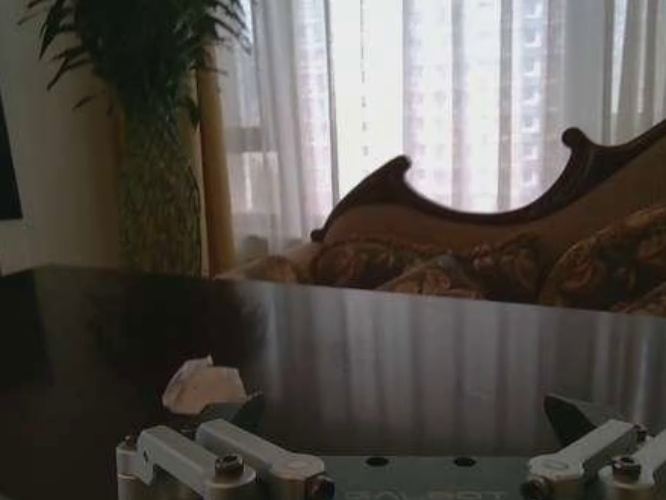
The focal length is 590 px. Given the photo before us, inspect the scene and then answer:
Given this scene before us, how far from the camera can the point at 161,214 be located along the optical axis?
2.318 metres

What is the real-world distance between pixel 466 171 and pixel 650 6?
0.881m

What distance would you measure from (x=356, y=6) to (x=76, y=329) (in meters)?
2.224

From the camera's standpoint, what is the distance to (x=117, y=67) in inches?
84.75

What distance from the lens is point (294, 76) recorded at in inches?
107.50

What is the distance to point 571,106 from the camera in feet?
7.249

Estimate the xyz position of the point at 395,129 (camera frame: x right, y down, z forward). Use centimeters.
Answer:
(27.2, -51.5, 253.8)

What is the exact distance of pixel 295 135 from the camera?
109.57 inches

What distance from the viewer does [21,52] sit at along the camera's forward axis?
8.632 ft

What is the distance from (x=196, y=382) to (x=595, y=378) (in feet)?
0.996

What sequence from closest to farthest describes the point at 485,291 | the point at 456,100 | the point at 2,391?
the point at 2,391 < the point at 485,291 < the point at 456,100

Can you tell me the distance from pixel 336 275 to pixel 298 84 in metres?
1.259

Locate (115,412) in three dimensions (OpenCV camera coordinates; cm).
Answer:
(-15.5, 11.7, 43.1)

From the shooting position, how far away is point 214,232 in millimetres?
2964

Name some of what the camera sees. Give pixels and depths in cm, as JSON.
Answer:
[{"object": "wad", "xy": [202, 384], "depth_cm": 42.9}]

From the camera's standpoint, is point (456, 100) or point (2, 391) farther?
point (456, 100)

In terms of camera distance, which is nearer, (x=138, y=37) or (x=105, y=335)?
(x=105, y=335)

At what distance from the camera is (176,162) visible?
7.459 feet
